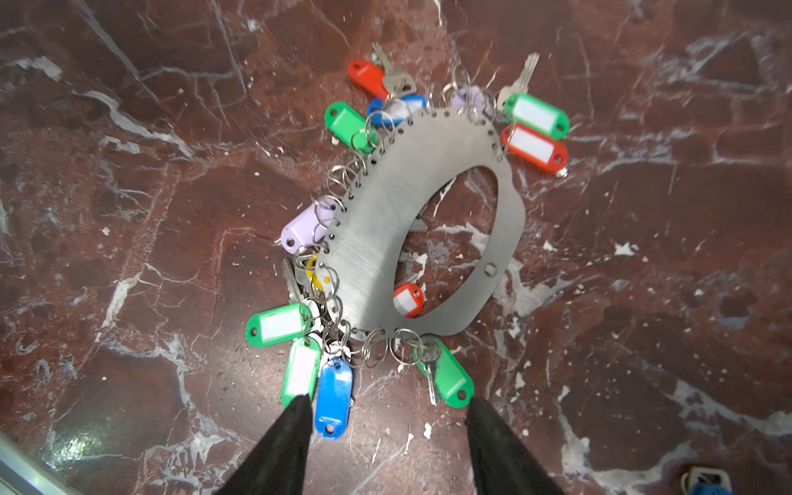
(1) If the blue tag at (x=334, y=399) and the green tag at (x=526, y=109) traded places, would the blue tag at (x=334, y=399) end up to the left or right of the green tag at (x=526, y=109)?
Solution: right
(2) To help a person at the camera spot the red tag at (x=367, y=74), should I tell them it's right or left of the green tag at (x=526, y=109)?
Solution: left
